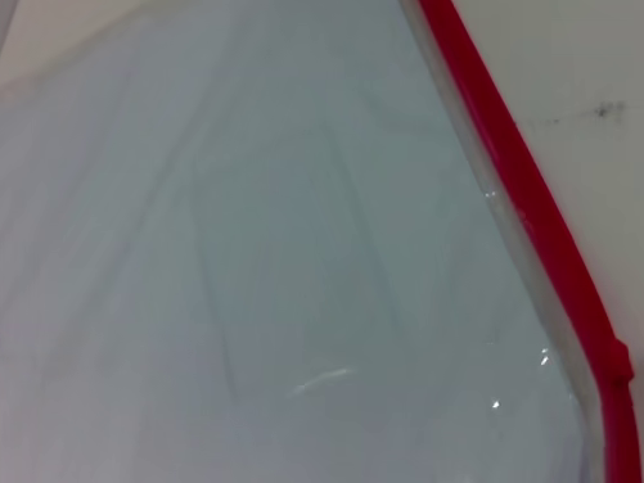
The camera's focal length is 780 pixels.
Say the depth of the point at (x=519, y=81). Around 266 mm
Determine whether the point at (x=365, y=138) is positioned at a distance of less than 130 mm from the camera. No
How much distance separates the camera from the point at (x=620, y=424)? Around 214 mm
